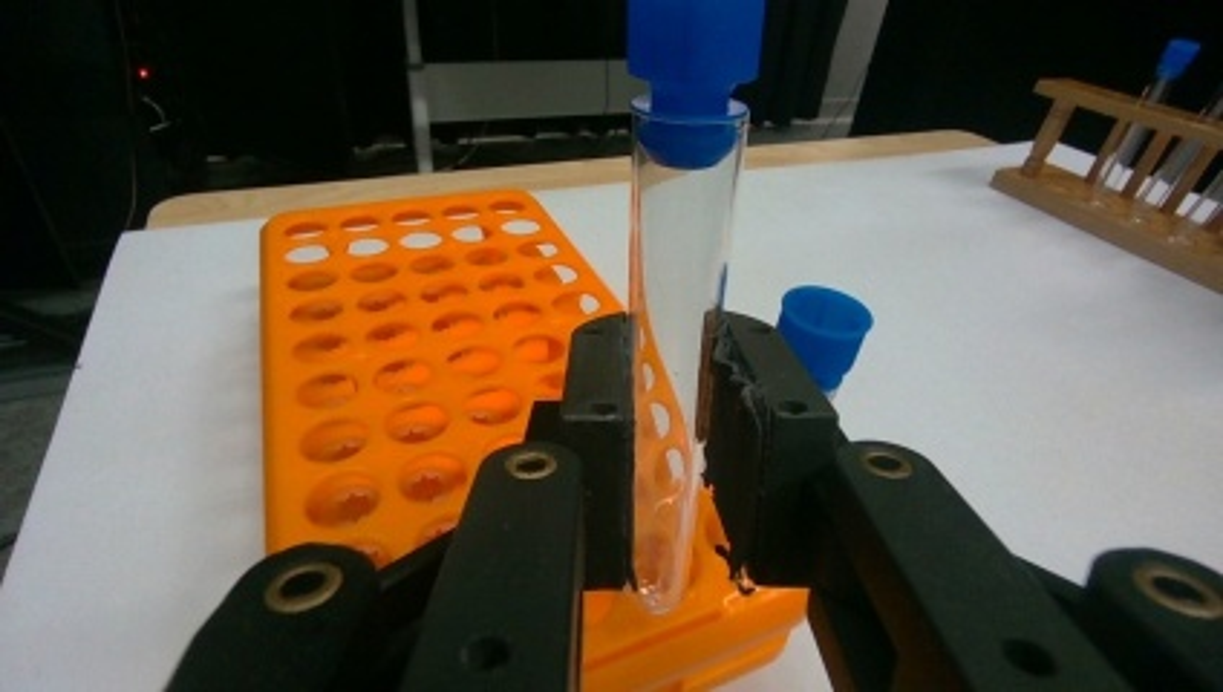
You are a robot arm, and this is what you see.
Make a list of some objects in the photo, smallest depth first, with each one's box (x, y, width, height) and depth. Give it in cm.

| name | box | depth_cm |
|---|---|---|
| blue tube cap | [629, 0, 135, 170] | 7.3 |
| blue tube cap | [779, 285, 95, 107] | 11.3 |
| orange tube rack | [260, 190, 545, 499] | 21.8 |
| blue tube cap | [1157, 37, 43, 44] | 40.1 |
| wooden test tube rack | [992, 81, 231, 213] | 42.7 |

